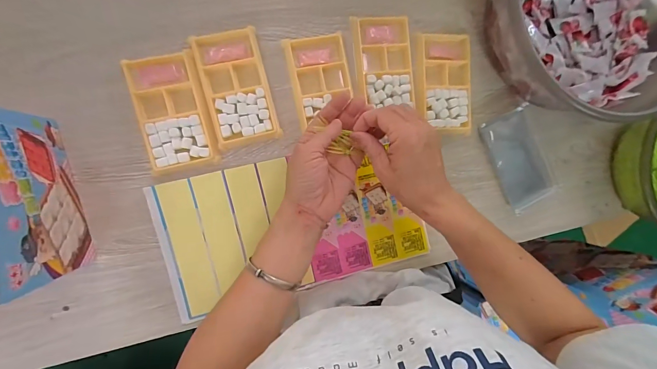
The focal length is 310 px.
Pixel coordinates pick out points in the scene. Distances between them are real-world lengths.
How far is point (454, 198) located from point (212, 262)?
296 mm

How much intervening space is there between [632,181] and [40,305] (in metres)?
0.809

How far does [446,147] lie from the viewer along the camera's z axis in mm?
437

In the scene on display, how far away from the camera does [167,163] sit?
1.220ft

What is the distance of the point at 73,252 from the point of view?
333mm

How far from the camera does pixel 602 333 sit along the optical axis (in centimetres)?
27.9

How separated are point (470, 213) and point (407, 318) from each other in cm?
15.0

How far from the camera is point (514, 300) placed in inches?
12.30

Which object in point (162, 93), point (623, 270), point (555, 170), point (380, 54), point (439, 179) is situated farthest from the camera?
point (623, 270)

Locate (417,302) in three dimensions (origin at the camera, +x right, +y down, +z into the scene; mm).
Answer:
(70, 92, 242)

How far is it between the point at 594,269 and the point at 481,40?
474 millimetres

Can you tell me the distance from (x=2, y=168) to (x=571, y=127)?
674mm

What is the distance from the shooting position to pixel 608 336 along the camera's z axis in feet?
0.894

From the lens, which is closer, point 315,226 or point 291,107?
point 315,226

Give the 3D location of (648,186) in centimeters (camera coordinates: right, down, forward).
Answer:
(42.6, 0.3, 41.2)

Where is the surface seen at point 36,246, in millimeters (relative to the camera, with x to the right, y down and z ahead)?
(-261, 56, 286)

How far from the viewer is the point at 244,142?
0.394m

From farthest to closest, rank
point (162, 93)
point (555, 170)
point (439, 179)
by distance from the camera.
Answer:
point (555, 170) → point (162, 93) → point (439, 179)

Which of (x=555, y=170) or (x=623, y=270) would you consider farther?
(x=623, y=270)

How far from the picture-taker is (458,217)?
0.312 meters

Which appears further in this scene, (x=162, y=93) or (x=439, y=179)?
(x=162, y=93)

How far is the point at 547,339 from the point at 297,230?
0.274 metres

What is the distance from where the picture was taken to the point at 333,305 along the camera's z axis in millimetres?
365
